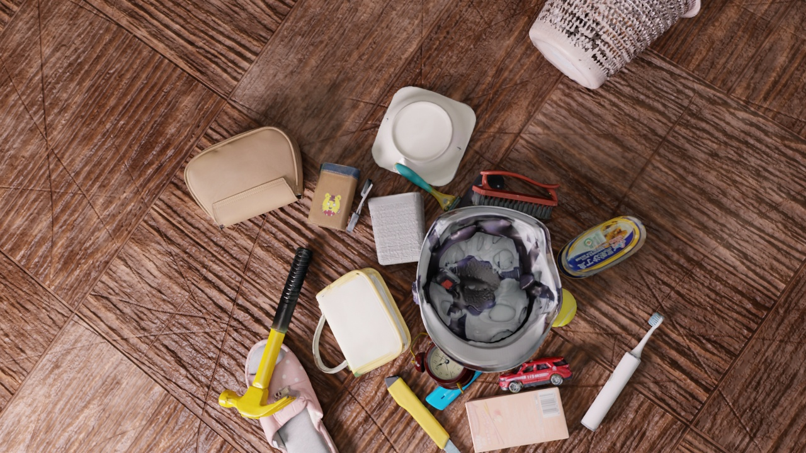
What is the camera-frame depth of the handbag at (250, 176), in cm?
104.0
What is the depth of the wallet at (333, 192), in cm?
103.5
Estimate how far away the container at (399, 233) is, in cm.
99.4
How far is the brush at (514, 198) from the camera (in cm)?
97.4
